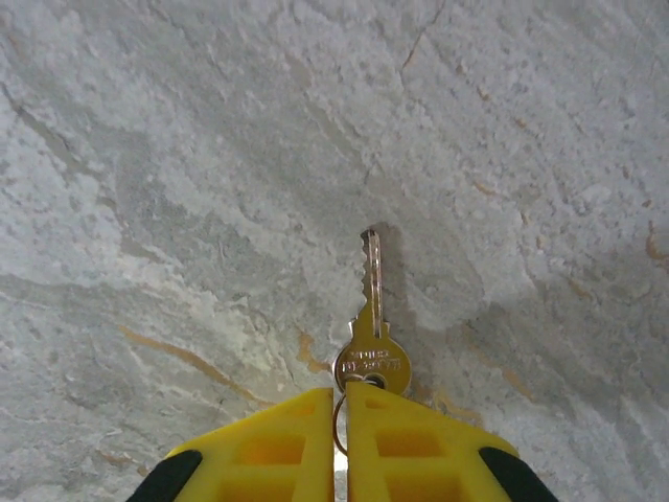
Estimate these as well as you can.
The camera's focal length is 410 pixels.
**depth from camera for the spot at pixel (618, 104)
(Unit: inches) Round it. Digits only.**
4

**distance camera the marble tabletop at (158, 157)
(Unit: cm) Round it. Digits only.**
9

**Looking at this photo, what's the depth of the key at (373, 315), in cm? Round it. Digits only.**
10

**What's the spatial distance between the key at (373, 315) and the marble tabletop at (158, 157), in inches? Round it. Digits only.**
2

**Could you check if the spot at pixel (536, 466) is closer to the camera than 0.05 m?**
no

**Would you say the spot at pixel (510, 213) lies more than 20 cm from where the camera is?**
no

